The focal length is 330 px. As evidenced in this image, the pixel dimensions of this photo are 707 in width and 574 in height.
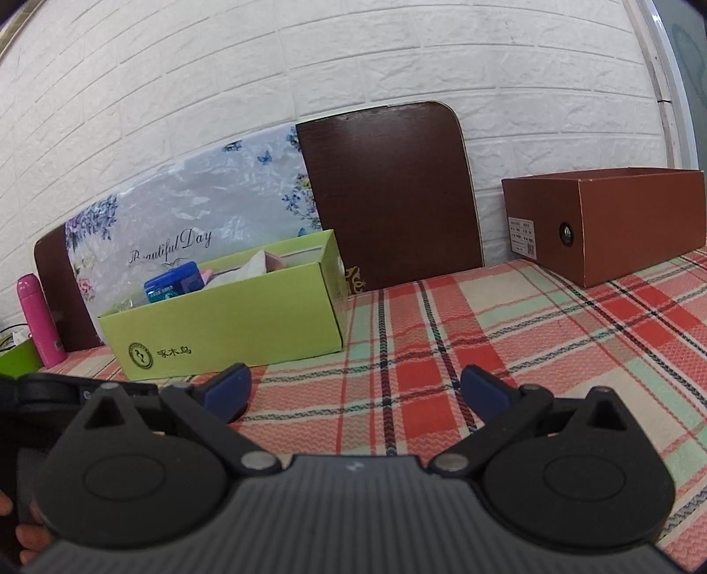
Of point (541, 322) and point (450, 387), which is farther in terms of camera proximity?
point (541, 322)

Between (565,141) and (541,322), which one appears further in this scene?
(565,141)

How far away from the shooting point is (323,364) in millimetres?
288

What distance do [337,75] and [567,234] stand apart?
35.6 cm

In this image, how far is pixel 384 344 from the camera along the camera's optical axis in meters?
0.298

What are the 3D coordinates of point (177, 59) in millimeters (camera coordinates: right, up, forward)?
(-281, 360, 373)

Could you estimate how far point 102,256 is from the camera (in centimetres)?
44.1

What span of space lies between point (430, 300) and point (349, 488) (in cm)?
31.5

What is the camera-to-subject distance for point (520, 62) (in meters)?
0.369

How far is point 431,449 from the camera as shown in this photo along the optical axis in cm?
16.9

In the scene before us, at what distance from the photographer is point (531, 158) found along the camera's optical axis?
41.4 centimetres

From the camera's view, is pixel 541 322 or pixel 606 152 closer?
pixel 541 322

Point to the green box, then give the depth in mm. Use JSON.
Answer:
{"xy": [230, 327], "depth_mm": 289}

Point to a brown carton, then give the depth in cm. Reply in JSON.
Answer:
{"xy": [619, 225], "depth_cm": 25.2}

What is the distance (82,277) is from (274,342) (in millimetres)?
458

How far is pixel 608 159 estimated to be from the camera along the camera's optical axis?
1.324 ft

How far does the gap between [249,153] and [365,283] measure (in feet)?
0.782

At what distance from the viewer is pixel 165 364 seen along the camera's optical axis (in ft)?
1.009

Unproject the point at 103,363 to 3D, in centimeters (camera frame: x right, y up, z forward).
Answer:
(-38.7, -12.0, 38.8)
